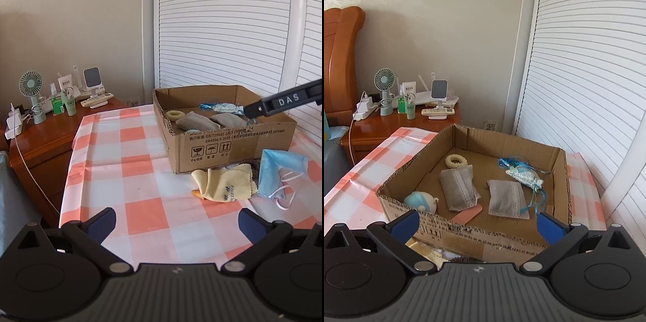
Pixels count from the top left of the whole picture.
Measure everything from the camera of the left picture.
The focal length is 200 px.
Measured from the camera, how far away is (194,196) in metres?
0.293

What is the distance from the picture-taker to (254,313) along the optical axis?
35 millimetres

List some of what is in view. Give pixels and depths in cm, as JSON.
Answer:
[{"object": "blue face mask", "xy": [277, 170], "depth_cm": 28.7}, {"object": "yellow cloth", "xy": [225, 185], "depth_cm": 28.5}, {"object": "fan", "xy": [32, 92], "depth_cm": 61.0}, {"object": "checked tablecloth", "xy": [137, 170], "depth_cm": 34.5}, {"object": "wooden nightstand", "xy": [48, 142], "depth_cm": 54.9}]

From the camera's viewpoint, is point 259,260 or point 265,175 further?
point 265,175

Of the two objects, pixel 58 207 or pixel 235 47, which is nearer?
pixel 235 47

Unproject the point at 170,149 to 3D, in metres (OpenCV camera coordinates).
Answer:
(0.015, -0.018, 0.324)

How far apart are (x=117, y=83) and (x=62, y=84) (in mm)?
458

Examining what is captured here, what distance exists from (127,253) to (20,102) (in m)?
0.877

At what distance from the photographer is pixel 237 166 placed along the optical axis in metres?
0.310

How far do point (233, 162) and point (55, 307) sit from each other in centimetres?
34.4

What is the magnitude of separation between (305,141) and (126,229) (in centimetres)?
45.2

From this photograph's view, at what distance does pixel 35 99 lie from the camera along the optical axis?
0.635 meters

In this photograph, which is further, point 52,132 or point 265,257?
point 52,132

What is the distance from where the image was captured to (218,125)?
0.390 meters

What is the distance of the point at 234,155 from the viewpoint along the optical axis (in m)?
0.326

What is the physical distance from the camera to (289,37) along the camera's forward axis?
0.384m

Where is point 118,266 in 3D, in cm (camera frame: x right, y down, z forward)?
(-1.5, 3.6, 6.0)

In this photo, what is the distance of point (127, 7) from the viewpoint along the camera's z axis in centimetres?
79.1
